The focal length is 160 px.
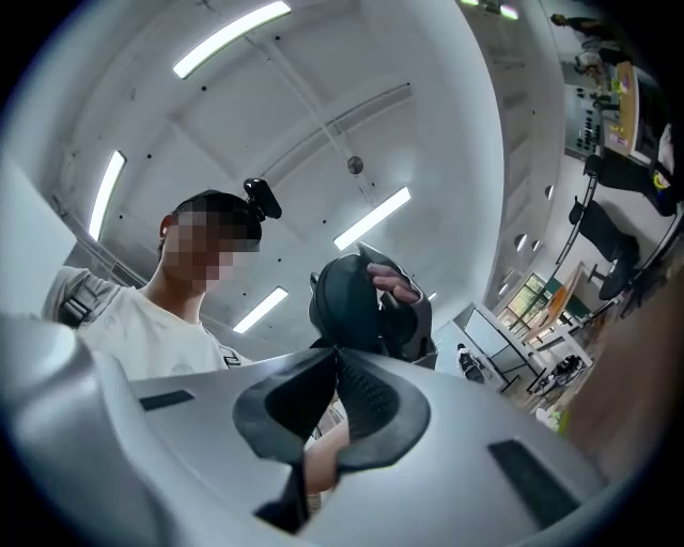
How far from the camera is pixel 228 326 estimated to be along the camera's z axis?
10.586ft

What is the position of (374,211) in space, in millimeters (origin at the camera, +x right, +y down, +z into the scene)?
(436, -714, 1895)

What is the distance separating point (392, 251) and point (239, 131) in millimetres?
3494

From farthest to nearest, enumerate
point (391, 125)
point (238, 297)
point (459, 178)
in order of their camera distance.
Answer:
point (238, 297) > point (459, 178) > point (391, 125)

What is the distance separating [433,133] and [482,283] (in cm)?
377.3

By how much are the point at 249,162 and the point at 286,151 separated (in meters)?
0.50

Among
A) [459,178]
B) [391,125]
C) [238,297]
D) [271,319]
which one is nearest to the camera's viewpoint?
[391,125]

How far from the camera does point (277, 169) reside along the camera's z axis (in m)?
1.84

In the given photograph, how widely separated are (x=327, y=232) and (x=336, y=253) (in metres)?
0.51

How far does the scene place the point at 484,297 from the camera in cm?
366.0

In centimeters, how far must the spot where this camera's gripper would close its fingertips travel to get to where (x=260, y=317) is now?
271.9

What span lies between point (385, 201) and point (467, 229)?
2352 millimetres

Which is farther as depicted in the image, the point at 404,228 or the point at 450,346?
the point at 450,346

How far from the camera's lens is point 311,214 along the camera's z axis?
98.09 inches

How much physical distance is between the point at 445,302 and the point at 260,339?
5683 mm

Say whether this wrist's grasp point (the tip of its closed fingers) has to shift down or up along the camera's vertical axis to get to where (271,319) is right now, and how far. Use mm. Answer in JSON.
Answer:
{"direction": "down", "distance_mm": 1201}

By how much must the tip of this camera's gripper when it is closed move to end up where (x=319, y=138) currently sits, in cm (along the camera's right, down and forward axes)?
(-25.5, -175.5, 164.7)

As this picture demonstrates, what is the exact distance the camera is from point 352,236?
6.597 feet

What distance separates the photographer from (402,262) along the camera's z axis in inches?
154.12

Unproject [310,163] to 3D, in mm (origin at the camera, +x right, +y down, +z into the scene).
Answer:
(-399, -1462, 1996)

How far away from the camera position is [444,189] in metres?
2.67

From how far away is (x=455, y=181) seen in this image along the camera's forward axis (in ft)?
7.44

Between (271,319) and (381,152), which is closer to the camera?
(381,152)

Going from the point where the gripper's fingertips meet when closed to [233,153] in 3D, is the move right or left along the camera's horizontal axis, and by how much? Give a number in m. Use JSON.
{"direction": "left", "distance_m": 1.311}

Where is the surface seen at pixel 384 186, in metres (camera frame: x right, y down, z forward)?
(0.782, -1.433, 2.566)

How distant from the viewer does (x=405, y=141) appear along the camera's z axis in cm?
214.4

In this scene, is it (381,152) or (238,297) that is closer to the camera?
(381,152)
